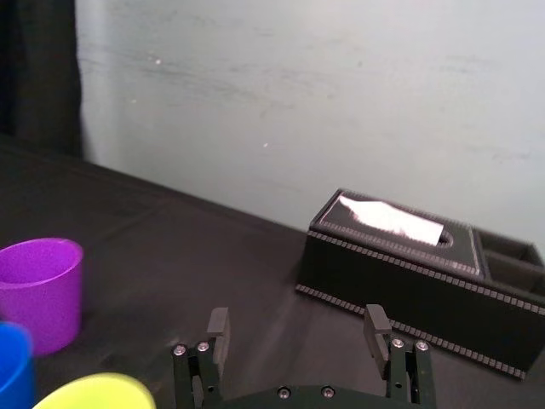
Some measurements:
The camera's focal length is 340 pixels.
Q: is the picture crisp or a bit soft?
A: it's a bit soft and grainy, without much fine detail.
Q: Give the depth of pixel <125, 95> relative to the camera. Measure in millimetres. A rough figure will do. Tell me briefly.
A: Estimated at 908 millimetres.
Q: How do the yellow-green cup at pixel <94, 393> and pixel <358, 86> compare, which is closer to the camera? Tell me briefly.
A: The yellow-green cup at pixel <94, 393>.
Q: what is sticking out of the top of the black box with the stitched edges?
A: a white tissue
Q: Which sits closer to the camera, the purple cup at pixel <38, 290> or pixel <111, 290>, in this frame? Answer in a sentence.
A: Pretty sure it's the purple cup at pixel <38, 290>.
Q: Compared with pixel <111, 129>, is pixel <422, 149> closer to the camera?
A: Yep
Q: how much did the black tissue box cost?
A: can't tell from the photo
